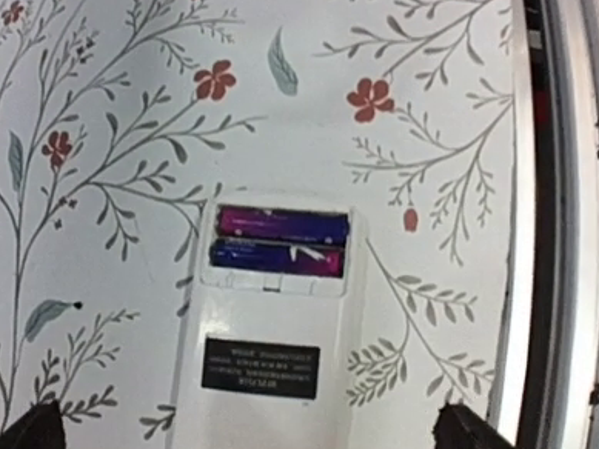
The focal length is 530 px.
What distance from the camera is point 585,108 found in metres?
0.19

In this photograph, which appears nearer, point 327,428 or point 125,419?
point 327,428

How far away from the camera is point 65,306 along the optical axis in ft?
0.63

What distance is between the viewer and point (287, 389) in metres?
0.16

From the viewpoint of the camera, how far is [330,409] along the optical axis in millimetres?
159

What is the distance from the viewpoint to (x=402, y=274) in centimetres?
18.3

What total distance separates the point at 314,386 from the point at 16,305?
0.12m

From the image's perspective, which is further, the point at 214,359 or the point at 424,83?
the point at 424,83

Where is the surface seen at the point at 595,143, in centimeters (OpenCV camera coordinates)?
(11.8, -2.9, 18.6)

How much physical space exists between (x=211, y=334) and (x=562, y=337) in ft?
0.41

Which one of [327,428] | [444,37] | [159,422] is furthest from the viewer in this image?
[444,37]

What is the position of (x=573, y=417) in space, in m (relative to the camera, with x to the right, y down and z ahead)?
(0.100, 0.072, 0.167)

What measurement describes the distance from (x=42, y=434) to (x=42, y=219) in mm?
136

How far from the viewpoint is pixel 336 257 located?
0.17 m

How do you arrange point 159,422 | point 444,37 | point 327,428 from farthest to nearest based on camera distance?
point 444,37, point 159,422, point 327,428

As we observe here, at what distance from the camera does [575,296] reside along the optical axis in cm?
17.7

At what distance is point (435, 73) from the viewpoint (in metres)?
0.20

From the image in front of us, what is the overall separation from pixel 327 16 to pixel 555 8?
0.10 meters

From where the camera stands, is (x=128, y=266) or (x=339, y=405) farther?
(x=128, y=266)

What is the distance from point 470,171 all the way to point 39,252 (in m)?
0.17

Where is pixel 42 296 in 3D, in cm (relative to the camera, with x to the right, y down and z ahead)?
(-10.2, 3.1, 19.2)

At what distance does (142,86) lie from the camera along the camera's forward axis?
0.679 feet
